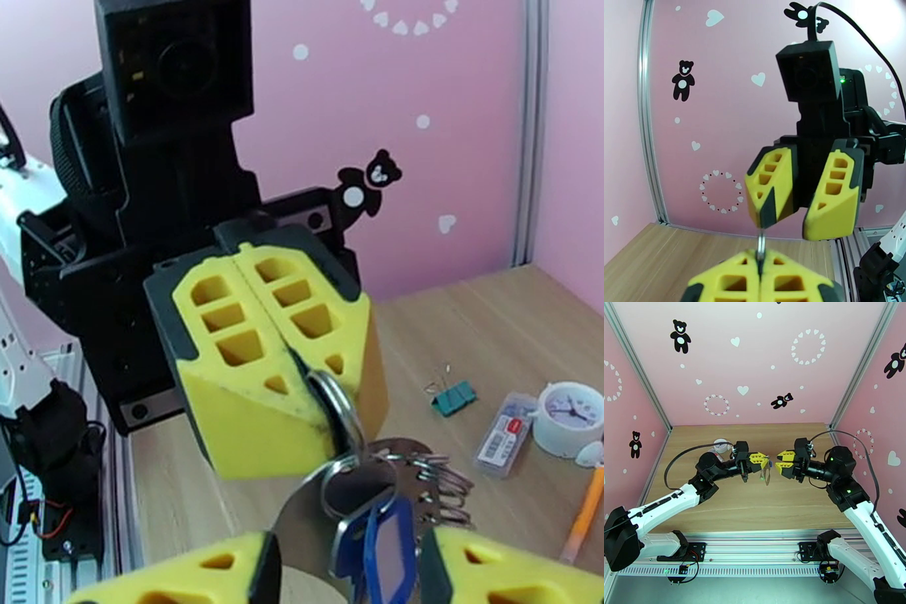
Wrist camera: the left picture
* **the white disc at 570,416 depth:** 22.2 inches
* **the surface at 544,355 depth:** 28.1 inches
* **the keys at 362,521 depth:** 4.5 inches
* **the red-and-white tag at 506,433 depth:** 22.7 inches
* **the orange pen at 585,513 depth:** 18.4 inches
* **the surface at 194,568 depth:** 3.0 inches
